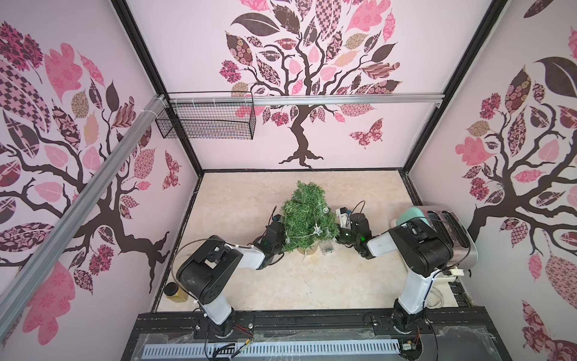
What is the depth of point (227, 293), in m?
0.831
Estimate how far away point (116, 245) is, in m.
0.692
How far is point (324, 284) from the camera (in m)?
0.847
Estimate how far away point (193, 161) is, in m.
1.188
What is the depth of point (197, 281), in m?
0.462
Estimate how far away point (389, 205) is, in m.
1.087
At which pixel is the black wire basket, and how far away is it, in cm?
(237, 121), 82.9 cm
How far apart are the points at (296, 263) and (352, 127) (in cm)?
70.8
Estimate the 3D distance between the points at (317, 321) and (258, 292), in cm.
23.7
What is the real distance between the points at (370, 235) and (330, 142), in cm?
56.6
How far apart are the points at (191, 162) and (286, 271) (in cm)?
77.2
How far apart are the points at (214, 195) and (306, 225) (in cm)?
64.9
